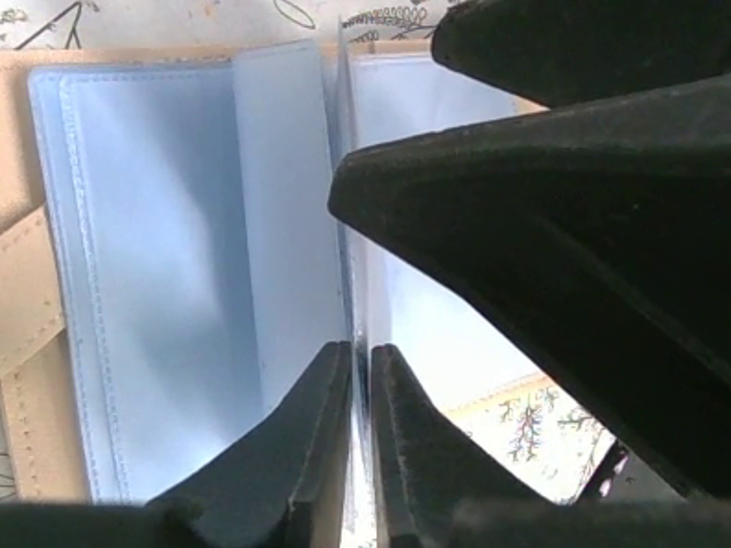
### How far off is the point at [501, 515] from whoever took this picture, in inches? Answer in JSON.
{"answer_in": 1.3}

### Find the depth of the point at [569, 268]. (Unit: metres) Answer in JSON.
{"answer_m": 0.118}

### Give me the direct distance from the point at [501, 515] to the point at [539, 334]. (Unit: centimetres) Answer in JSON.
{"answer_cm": 9.7}

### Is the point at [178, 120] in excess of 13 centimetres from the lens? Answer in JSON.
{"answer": true}

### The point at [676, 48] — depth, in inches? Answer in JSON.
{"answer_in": 5.9}

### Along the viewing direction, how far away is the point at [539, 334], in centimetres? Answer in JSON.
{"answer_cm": 12.8}

